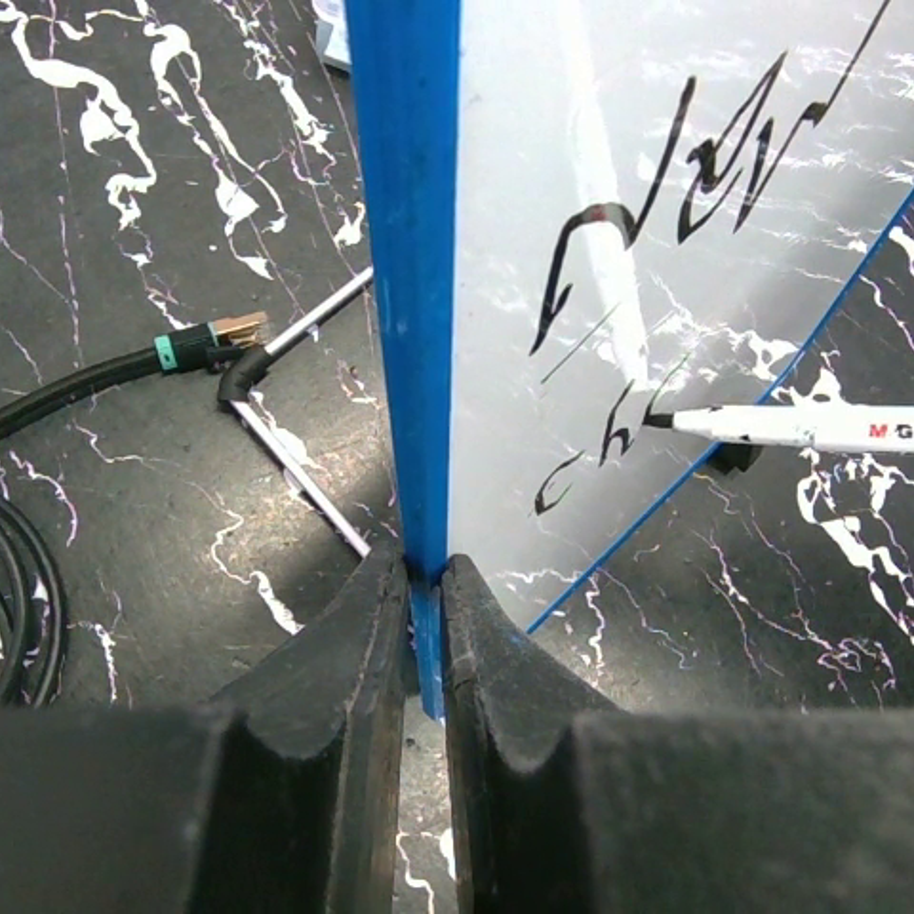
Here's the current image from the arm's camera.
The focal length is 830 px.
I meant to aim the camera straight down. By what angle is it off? 19 deg
